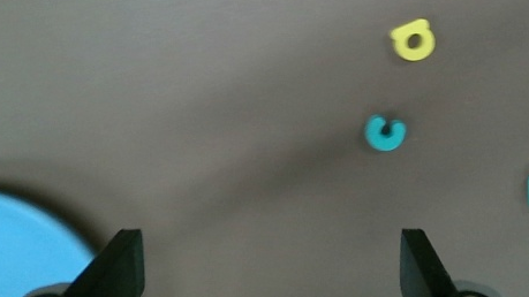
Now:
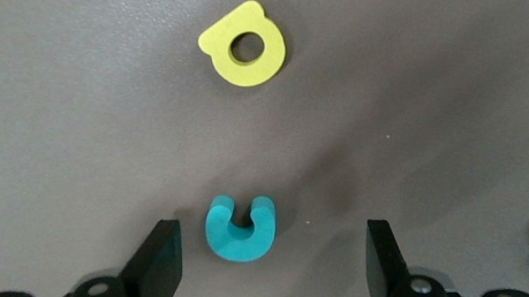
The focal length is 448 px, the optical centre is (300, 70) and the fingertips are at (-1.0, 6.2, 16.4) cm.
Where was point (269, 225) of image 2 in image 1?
[400, 134]
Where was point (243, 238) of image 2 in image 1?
[386, 138]
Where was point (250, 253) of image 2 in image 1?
[388, 146]
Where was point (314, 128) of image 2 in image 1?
[435, 88]
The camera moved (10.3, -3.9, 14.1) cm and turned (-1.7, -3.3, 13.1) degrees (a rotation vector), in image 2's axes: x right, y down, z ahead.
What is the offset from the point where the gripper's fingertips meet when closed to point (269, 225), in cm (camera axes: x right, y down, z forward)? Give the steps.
Same point in image 1: (400, 134)
Lens distortion: small
With the camera's turn undone = (400, 134) rotated by (1.7, 3.3, -13.1) degrees = (438, 94)
Parallax in x = 438 − 269 = 169 px
Pixels from centre = 438 − 300 = 138 px
Depth = (focal length × move right − pixels from centre × move ahead) / parallax = (448 × 10.3 − 138 × 14.1) / 169 = (4614.4 − 1945.8) / 169 = 2668.6 / 169 = 15.8 cm
Right of the camera = (x − centre x) × depth / focal length = (269 − 300) × 15.8 / 448 = -1.1 cm
Down from the camera = (y − centre y) × depth / focal length = (225 − 70) × 15.8 / 448 = 5.5 cm
From the fingertips = (right, down, depth) − fingertips = (-1.1, 5.5, 15.8) − (-1.0, 6.2, 16.4) = (-0.1, -0.7, -0.6) cm
Between the fingers? yes
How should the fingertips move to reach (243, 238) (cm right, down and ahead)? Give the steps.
Same point in image 1: (386, 138)
Lens distortion: small
With the camera's turn undone = (386, 138) rotated by (1.7, 3.3, -13.1) degrees = (424, 101)
Parallax in x = 424 − 243 = 181 px
Pixels from centre = 424 − 300 = 124 px
Depth = (focal length × move right − pixels from centre × move ahead) / parallax = (448 × 10.3 − 124 × 14.1) / 181 = (4614.4 − 1748.4) / 181 = 2866 / 181 = 15.8 cm
Right of the camera = (x − centre x) × depth / focal length = (243 − 300) × 15.8 / 448 = -2.0 cm
Down from the camera = (y − centre y) × depth / focal length = (238 − 70) × 15.8 / 448 = 5.9 cm
From the fingertips = (right, down, depth) − fingertips = (-2.0, 5.9, 15.8) − (-1.0, 6.2, 16.4) = (-1.0, -0.3, -0.6) cm
Between the fingers? yes
